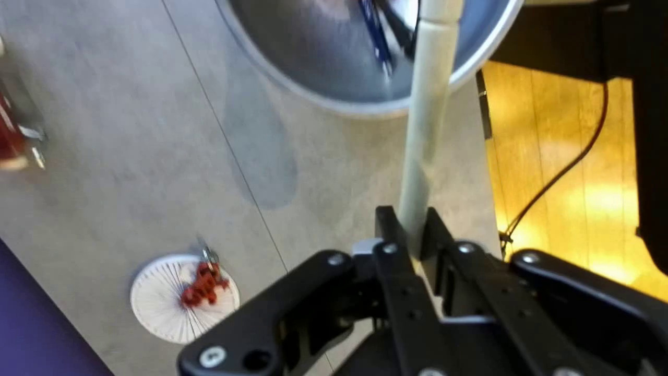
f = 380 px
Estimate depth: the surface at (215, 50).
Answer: 0.304 m.
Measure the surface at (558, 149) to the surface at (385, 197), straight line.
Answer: 1.131 m.
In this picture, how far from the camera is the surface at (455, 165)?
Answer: 0.368 m.
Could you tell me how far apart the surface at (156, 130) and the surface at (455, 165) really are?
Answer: 0.271 m.
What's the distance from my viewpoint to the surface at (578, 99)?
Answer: 1.204 m.
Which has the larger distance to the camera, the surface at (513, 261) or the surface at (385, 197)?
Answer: The surface at (385, 197).
